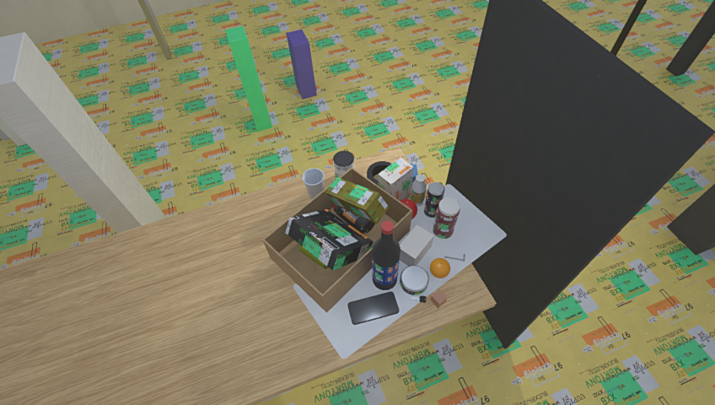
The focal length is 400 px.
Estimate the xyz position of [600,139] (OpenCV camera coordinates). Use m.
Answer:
(0.587, -0.152, 0.953)

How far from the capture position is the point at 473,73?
1.380 meters

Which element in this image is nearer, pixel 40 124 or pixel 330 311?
pixel 330 311

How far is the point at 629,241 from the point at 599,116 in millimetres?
1569

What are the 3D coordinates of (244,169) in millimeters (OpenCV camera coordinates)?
(-725, -214, 2545)

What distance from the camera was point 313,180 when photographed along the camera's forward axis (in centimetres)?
137.4

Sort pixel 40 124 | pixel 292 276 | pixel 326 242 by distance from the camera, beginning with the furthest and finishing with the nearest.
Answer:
pixel 40 124 > pixel 292 276 > pixel 326 242

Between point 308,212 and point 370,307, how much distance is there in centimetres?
35.6

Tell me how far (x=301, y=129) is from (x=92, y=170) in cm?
139.0

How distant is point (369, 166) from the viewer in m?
1.414

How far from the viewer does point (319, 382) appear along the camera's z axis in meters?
1.781

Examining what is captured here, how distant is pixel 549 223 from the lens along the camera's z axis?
1.239m

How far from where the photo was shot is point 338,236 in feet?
3.810

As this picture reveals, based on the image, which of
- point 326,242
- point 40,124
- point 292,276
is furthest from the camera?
point 40,124

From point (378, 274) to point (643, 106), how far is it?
733 mm

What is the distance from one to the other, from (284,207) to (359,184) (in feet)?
0.904

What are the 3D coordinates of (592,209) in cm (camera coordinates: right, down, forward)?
(62.4, 1.9, 105.0)

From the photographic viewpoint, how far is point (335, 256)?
1.080 metres

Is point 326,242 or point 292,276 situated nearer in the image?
point 326,242

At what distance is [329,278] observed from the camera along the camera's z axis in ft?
3.985

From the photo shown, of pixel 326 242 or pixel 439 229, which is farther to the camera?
pixel 439 229

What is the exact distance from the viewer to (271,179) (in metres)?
2.488

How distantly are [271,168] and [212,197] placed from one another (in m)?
0.405
